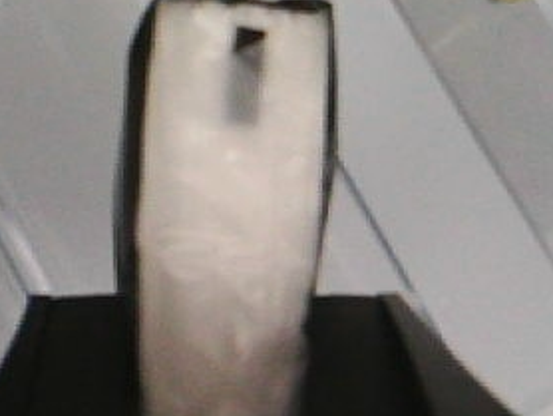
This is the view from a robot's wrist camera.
How far apart are pixel (229, 40) and pixel (514, 257) in real space, point to point? Answer in a sentence.
Answer:
Taking depth into account, pixel (229, 40) and pixel (514, 257) are 20.6 centimetres apart.
How far apart are pixel (96, 221) and pixel (438, 98) in real space, point to point? Answer in a sentence.
Answer:
Taking depth into account, pixel (96, 221) and pixel (438, 98) are 10.5 centimetres apart.
How far apart are pixel (400, 166) and pixel (542, 375) in real space, point to point? Answer in a sentence.
Answer:
Taking depth into account, pixel (400, 166) and pixel (542, 375) are 6.8 centimetres apart.
What's the camera's distance to pixel (514, 257)? Answer in a sentence.
Answer:
The photo places pixel (514, 257) at a depth of 28.6 centimetres.
Find the difference in distance from the camera, pixel (436, 237) versus pixel (229, 40). Answer in a sentence.
Answer:
Pixel (436, 237) is farther from the camera than pixel (229, 40) by 18.6 centimetres.
How far into the scene is pixel (438, 98), counting from the camera? Answer in a sentence.
Answer:
Pixel (438, 98) has a depth from the camera of 28.6 centimetres.
Could you estimate how far pixel (400, 166) is from the camera? Answer in a sentence.
Answer:
By my estimate, pixel (400, 166) is 28.1 centimetres from the camera.
depth from camera for pixel (96, 221)
Answer in a sentence.
Answer:
The camera sees pixel (96, 221) at a depth of 25.7 centimetres.
